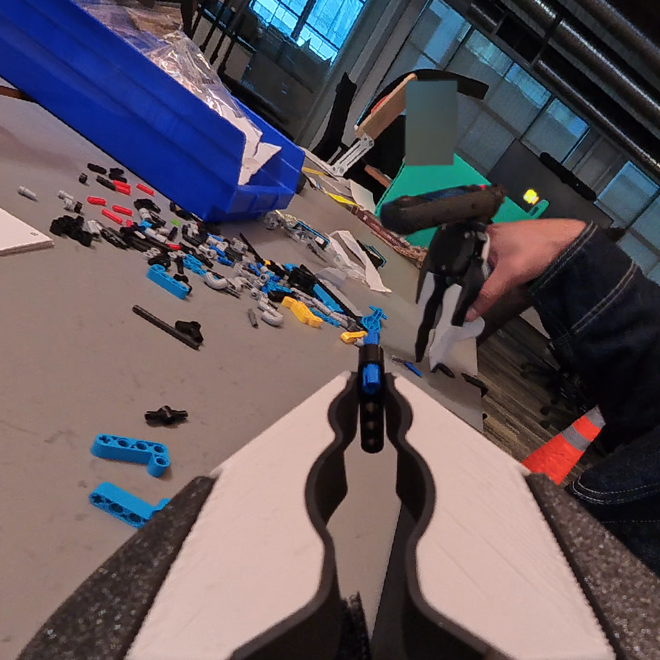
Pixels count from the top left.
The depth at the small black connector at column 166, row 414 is 26.6 cm.
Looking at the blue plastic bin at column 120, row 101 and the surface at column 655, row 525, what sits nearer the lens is the surface at column 655, row 525.
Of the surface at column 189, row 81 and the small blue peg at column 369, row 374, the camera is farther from the surface at column 189, row 81.
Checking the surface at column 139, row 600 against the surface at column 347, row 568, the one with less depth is the surface at column 139, row 600.
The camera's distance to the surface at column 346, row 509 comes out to 28.7 cm.
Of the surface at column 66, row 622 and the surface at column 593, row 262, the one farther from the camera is the surface at column 593, row 262.
